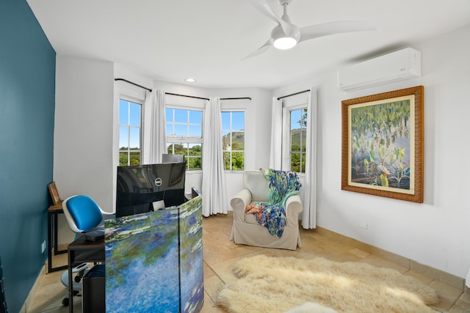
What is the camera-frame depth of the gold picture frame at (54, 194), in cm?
277.7
